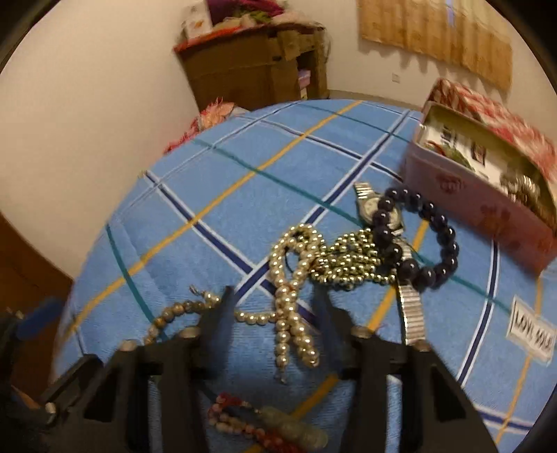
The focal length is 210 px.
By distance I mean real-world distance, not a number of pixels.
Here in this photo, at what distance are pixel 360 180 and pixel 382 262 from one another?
83mm

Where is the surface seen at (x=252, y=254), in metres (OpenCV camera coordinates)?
(-0.013, 0.011, 0.143)

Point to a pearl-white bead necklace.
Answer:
(292, 279)

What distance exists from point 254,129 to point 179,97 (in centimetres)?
114.6

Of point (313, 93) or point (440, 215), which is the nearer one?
point (440, 215)

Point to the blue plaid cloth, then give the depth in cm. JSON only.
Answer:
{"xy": [216, 223], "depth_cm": 16.3}

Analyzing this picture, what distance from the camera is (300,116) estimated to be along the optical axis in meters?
0.248

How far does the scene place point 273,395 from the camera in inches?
3.50

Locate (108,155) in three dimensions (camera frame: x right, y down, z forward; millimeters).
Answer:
(-776, -388, 731)

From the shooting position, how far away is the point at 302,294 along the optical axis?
0.121 metres

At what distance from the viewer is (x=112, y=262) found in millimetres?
152

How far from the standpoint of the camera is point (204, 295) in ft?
0.422

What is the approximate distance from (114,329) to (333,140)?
0.267 m

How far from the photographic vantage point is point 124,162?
2.729 ft

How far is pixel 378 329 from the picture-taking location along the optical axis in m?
0.101

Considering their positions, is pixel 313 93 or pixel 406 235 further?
pixel 313 93

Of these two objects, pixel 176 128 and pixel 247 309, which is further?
pixel 176 128

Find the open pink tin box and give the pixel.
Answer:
[477, 206]

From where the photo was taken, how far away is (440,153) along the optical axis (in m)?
0.164

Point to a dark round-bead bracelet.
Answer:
[421, 240]

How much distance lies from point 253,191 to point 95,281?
169 millimetres
